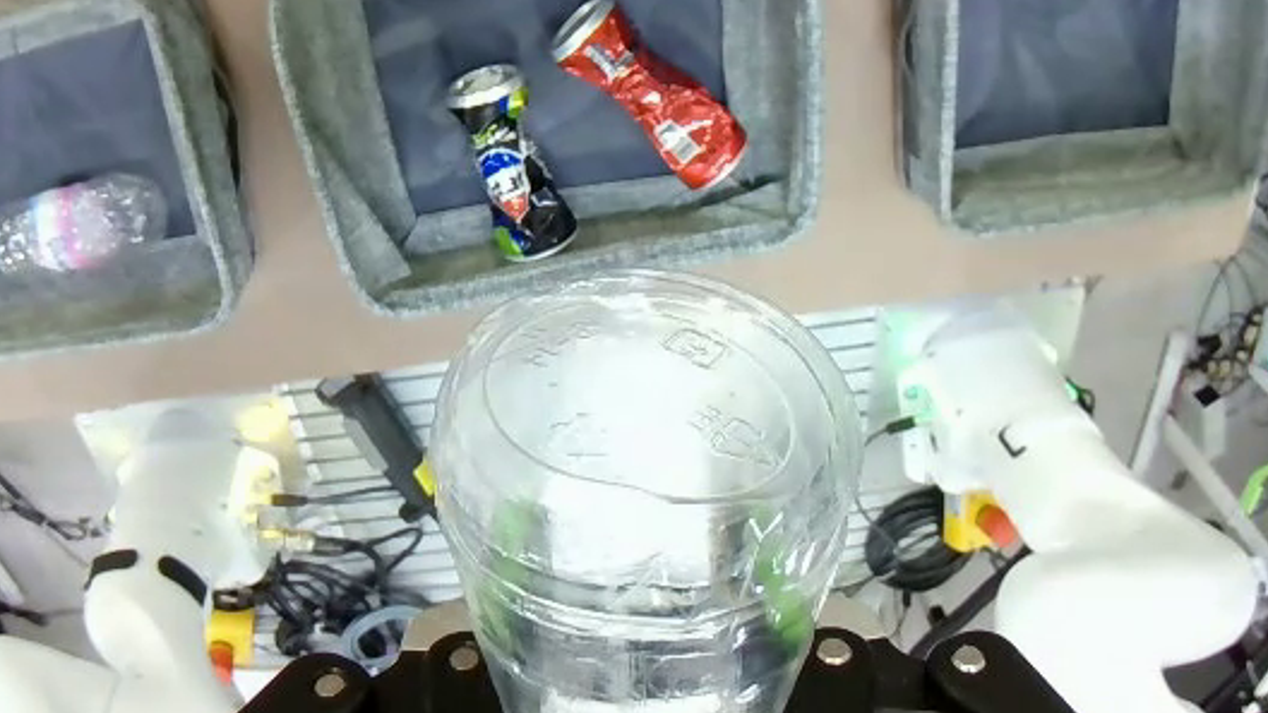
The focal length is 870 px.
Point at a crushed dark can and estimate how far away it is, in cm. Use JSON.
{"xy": [488, 97], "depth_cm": 47.4}
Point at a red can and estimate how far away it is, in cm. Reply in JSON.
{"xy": [702, 142], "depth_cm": 50.4}
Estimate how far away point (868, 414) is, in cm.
87.3
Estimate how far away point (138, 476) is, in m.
0.760
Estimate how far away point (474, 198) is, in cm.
55.7
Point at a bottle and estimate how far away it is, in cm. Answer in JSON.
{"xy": [78, 226], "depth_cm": 49.4}
